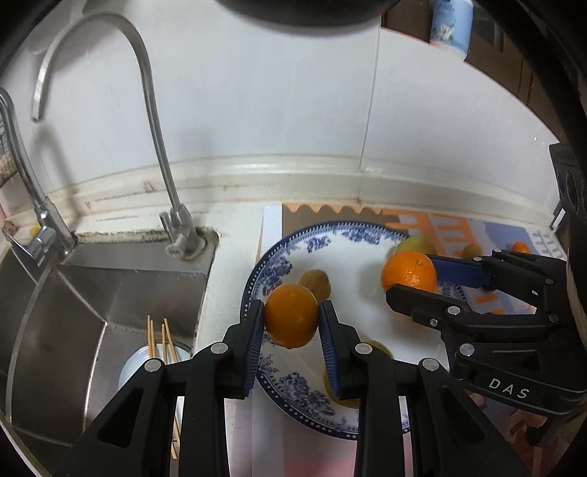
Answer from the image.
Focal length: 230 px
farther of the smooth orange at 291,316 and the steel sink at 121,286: steel sink
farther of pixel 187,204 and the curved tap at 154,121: pixel 187,204
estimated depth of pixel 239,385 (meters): 0.063
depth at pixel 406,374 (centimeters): 6.4
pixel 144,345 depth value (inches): 12.6
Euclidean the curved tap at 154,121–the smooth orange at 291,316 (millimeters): 187
